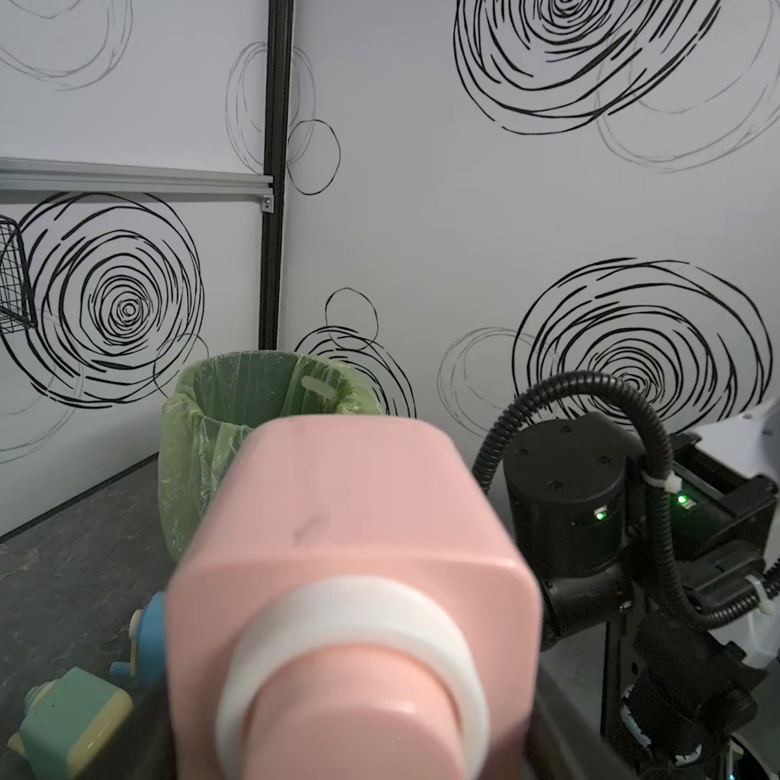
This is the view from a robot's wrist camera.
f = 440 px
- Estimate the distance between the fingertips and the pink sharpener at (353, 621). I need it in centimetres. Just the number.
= 4.4
